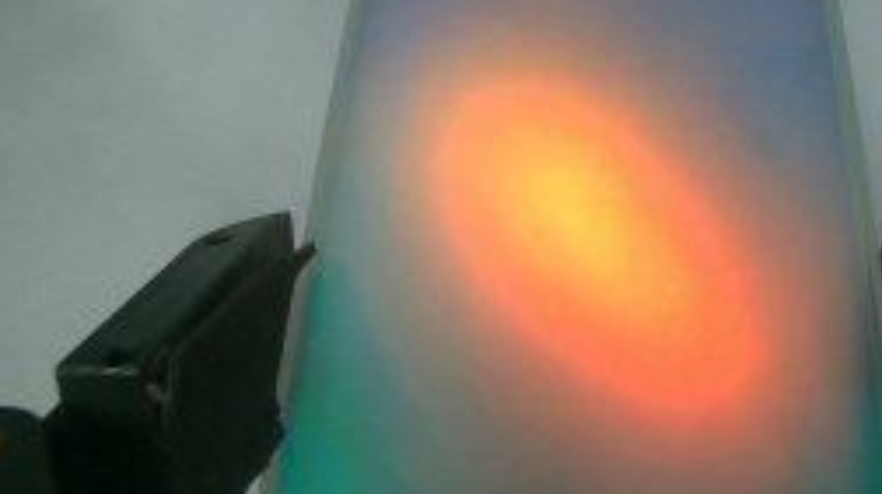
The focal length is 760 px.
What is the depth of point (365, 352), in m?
0.089
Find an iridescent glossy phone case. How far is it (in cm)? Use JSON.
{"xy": [586, 457], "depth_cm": 8.3}
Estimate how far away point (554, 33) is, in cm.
10.2
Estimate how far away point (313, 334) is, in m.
0.090
